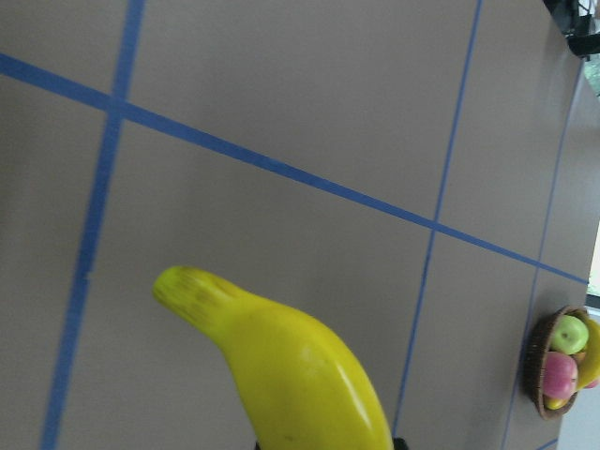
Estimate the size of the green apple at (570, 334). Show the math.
True size ≈ 5.9 cm
Endpoints: (563, 353), (577, 319)
Size in pixels = √((577 − 563)² + (353 − 319)²) = 37 px
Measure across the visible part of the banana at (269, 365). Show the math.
True size ≈ 3.3 cm
Endpoints: (237, 388), (326, 327)
Size in pixels = √((326 − 237)² + (388 − 327)²) = 108 px
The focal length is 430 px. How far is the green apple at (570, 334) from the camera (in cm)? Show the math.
Depth = focal length × true size / size in pixels = 430 × 5.9 / 37 = 68.6 cm
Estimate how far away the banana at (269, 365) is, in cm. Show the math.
Depth = focal length × true size / size in pixels = 430 × 3.3 / 108 = 13.1 cm
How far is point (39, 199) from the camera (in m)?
0.232
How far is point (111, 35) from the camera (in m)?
0.243
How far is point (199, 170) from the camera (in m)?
0.288
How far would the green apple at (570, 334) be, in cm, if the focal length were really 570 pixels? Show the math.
Depth = focal length × true size / size in pixels = 570 × 5.9 / 37 = 90.9 cm
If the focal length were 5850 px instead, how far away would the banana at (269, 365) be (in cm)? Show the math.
Depth = focal length × true size / size in pixels = 5850 × 3.3 / 108 = 178.8 cm
